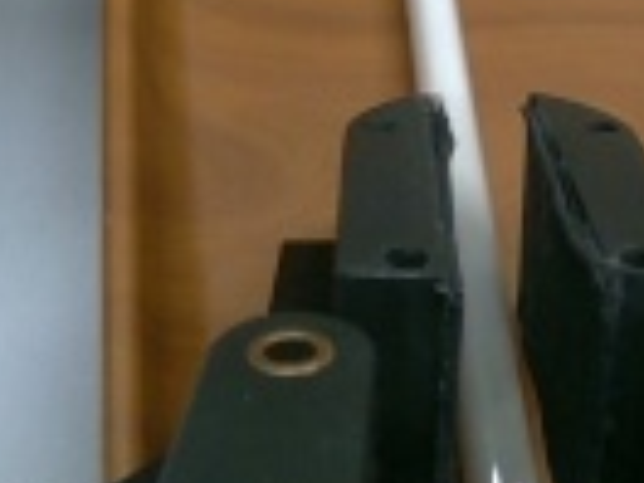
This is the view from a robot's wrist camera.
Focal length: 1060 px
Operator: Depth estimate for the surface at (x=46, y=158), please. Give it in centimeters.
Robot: 11.8
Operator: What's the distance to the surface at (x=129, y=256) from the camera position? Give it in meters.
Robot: 0.098
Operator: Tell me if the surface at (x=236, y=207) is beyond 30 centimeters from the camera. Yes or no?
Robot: No.
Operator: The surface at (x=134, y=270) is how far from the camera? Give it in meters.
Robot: 0.099
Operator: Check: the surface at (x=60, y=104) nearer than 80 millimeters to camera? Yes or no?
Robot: No.
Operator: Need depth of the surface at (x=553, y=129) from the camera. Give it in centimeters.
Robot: 9.1
